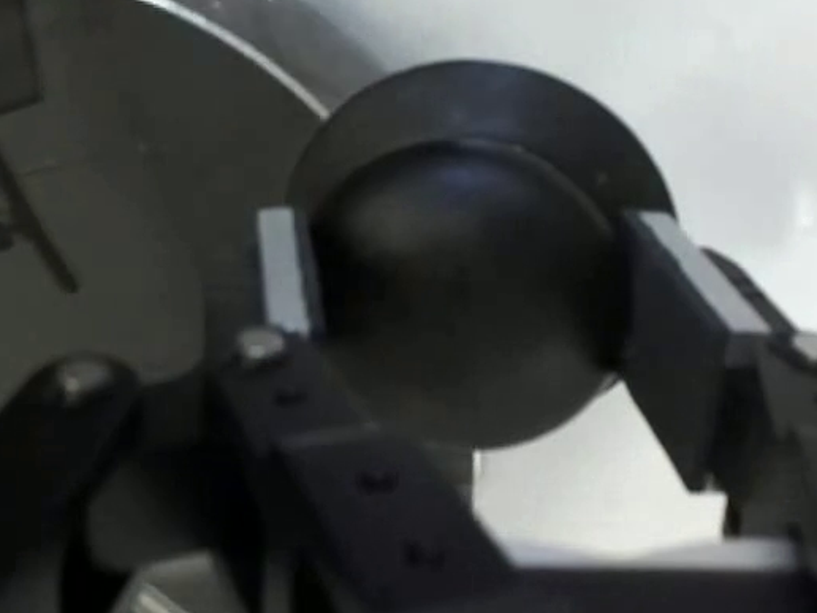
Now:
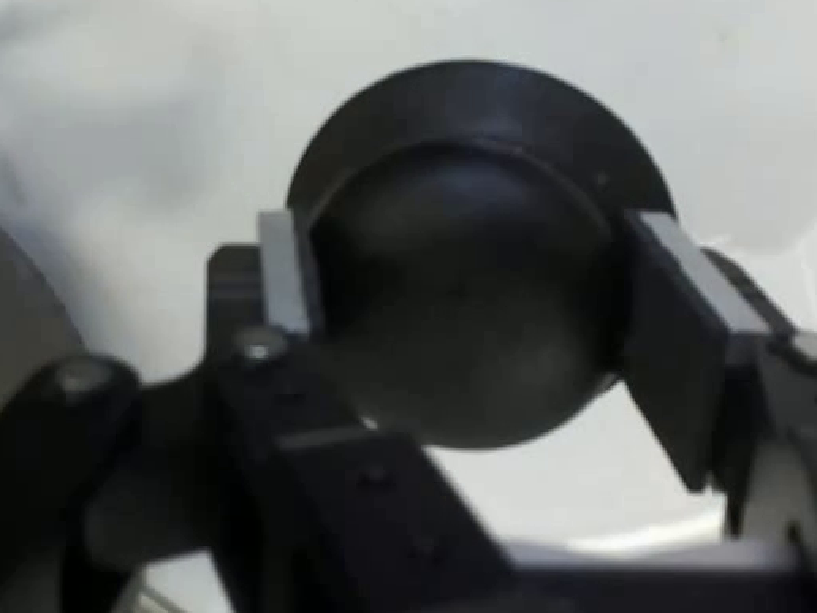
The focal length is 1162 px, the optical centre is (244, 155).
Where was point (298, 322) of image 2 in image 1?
on the gripper
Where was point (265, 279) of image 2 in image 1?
on the gripper
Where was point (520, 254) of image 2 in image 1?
moved
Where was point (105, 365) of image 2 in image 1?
on the gripper
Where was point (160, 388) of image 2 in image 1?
on the gripper
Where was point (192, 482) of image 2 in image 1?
on the gripper
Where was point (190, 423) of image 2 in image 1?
on the gripper
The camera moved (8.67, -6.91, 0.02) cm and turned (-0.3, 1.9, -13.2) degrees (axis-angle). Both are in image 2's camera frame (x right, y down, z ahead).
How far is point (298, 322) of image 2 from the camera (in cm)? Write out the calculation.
Same point in image 1: it moves with the camera, so can't triangulate
Depth ≈ 13.4 cm
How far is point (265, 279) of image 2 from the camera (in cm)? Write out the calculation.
Same point in image 1: it moves with the camera, so can't triangulate
Depth ≈ 14.9 cm
